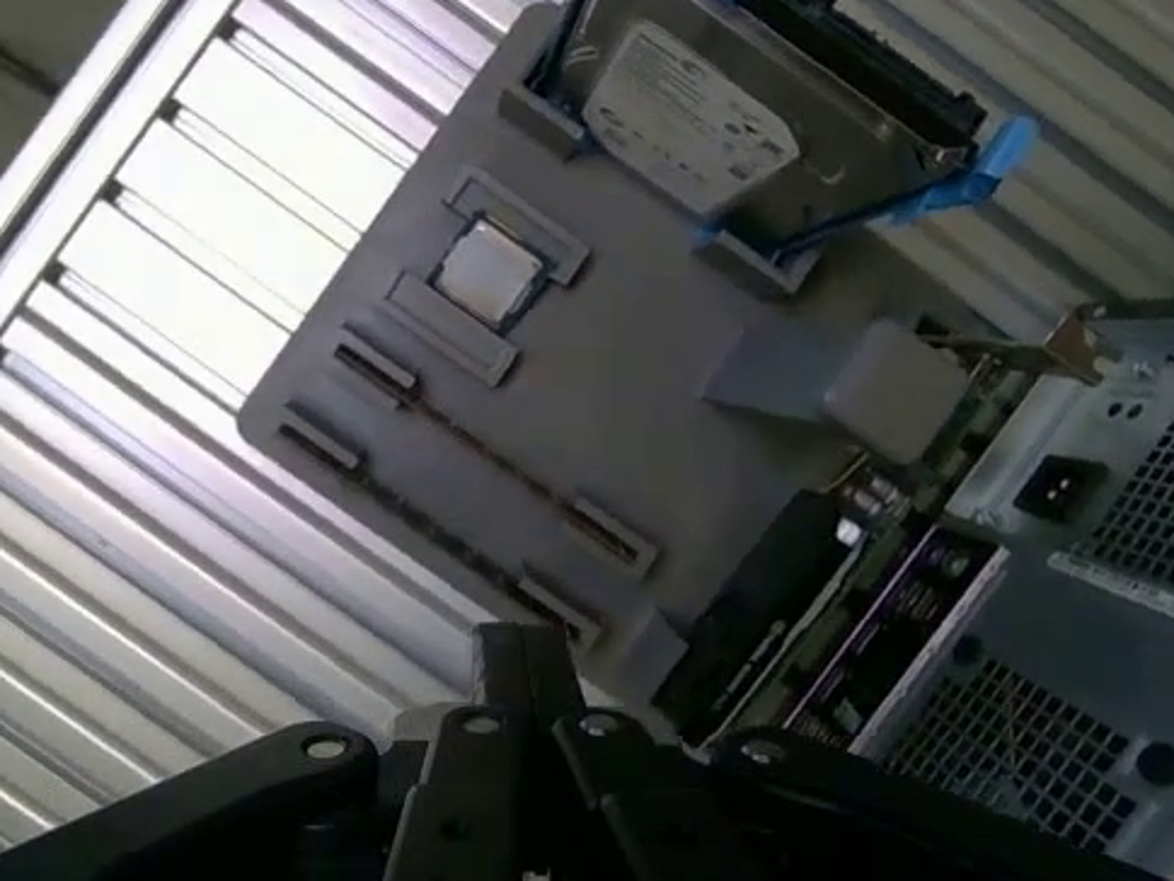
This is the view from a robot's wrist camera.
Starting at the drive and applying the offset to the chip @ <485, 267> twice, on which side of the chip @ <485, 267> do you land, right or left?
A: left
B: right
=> A
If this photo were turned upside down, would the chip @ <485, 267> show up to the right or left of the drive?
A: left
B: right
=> B
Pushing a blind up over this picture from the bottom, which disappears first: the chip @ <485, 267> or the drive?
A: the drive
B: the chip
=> B
